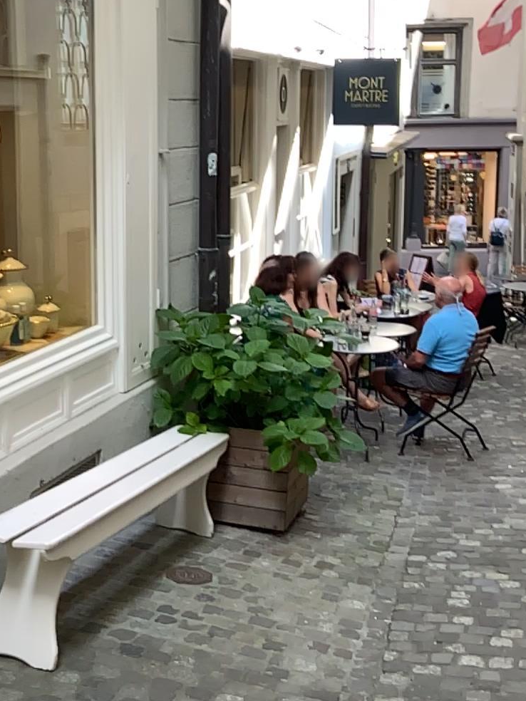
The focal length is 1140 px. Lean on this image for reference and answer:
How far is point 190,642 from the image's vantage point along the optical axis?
4.15m

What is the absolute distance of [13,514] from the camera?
3885 mm

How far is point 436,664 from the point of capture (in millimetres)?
4140

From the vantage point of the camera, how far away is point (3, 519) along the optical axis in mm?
3834

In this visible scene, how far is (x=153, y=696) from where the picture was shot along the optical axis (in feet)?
12.1

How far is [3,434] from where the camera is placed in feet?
14.2
